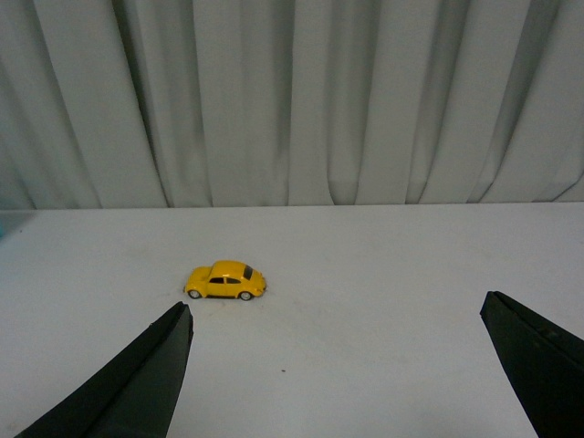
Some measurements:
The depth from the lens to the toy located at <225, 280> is 0.443 m.
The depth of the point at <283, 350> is 0.408 m.
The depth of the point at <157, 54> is 0.521 m.
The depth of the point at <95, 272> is 0.552 m.
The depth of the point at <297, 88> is 0.533 m.
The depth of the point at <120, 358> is 0.078 m.
